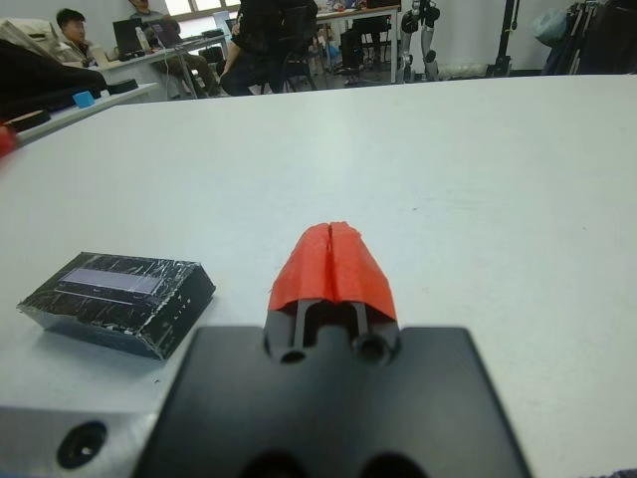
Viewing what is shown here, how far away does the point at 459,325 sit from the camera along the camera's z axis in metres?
0.157

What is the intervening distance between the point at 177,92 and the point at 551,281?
12.785 feet

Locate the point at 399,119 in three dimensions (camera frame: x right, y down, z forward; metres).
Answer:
(0.103, -0.201, 0.429)

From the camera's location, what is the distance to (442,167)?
0.296 meters

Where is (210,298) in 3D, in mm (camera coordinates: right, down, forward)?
(-79, 27, 199)

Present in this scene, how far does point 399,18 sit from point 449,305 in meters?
3.552

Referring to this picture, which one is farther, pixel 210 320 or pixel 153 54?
pixel 153 54

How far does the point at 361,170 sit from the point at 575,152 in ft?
0.672

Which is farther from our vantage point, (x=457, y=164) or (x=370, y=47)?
(x=370, y=47)

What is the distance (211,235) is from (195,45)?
3629 millimetres

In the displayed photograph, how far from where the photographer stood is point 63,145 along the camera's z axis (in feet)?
1.964

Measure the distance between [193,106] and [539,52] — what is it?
3285mm

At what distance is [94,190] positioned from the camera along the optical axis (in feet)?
1.246

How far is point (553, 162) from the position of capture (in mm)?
272

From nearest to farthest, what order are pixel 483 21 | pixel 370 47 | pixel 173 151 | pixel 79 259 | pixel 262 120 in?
pixel 79 259
pixel 173 151
pixel 262 120
pixel 483 21
pixel 370 47

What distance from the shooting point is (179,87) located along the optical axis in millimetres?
3156

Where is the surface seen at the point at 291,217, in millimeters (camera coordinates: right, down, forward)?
(-33, -36, 264)

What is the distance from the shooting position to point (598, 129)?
12.33 inches

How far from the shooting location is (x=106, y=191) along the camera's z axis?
0.371m

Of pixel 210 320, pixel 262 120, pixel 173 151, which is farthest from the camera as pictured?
pixel 262 120

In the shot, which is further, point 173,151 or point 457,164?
point 173,151

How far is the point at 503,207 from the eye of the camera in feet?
0.757

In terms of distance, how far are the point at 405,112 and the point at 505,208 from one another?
289mm
